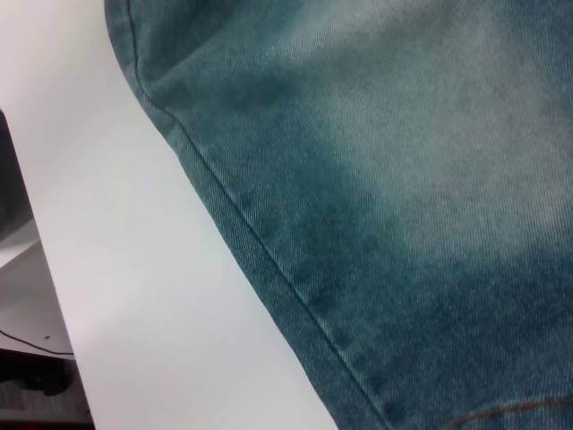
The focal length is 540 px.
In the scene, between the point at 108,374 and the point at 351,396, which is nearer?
the point at 351,396

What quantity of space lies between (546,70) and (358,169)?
8.5cm

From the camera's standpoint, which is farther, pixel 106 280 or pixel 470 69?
pixel 106 280

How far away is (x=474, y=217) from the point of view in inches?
8.46

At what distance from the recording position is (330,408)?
213mm

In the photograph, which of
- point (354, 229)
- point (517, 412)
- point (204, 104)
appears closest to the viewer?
point (517, 412)

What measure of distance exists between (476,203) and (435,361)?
6.4 cm

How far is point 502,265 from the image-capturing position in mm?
204

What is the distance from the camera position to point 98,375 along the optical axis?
0.278 metres

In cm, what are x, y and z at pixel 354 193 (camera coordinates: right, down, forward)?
(2.7, -1.0, 24.1)

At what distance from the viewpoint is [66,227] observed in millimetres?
327

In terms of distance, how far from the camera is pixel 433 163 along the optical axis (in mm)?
230

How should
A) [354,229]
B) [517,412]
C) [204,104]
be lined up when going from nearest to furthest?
[517,412] < [354,229] < [204,104]

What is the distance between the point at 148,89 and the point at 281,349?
0.555 ft

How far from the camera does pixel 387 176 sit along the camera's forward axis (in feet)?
0.779

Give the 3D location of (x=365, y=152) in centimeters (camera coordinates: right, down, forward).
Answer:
(3.3, -2.9, 24.6)

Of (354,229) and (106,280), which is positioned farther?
(106,280)

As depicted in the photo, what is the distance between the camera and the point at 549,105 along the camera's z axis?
0.217 metres

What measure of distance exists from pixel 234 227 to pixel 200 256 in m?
0.027

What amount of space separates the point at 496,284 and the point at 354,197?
0.070 m

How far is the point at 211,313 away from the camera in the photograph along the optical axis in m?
0.260

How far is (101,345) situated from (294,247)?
4.70 inches

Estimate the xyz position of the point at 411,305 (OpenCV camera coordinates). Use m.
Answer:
(0.047, 0.035, 0.214)
